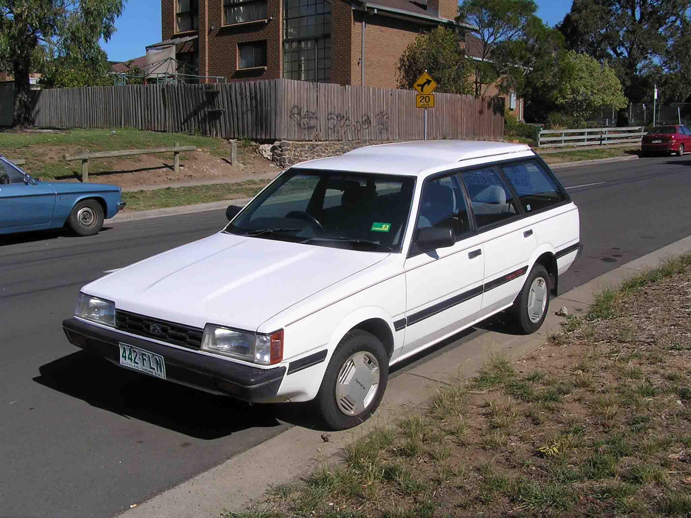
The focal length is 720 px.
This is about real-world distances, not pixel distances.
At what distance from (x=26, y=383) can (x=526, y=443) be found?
365 centimetres

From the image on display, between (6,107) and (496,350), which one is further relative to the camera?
(6,107)

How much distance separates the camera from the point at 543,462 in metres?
3.89

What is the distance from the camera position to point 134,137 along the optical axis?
78.4 feet

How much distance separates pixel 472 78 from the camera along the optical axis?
36125mm

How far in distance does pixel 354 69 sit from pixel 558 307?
78.7ft

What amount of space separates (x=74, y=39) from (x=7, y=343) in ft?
71.0

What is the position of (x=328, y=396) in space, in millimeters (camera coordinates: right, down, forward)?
(-105, 833, 4359)

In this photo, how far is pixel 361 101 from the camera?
26.8 metres

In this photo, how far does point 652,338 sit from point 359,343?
2797 mm

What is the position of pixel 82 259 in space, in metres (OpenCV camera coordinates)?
(-3.74, 0.01, 10.26)

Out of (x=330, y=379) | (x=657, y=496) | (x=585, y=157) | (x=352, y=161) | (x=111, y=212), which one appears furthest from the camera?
(x=585, y=157)

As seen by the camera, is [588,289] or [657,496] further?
[588,289]

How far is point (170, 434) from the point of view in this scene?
181 inches

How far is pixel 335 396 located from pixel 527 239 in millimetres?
2755

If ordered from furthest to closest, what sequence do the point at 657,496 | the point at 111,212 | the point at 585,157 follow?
the point at 585,157 → the point at 111,212 → the point at 657,496

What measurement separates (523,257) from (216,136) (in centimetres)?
2096

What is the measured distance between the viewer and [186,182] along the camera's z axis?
1998 cm

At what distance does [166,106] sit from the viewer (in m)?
27.5

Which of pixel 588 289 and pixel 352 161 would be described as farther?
pixel 588 289

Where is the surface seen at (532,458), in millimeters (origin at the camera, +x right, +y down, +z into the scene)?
(1028, 1096, 3955)

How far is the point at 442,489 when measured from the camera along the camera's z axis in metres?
3.66

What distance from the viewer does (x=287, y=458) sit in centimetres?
421
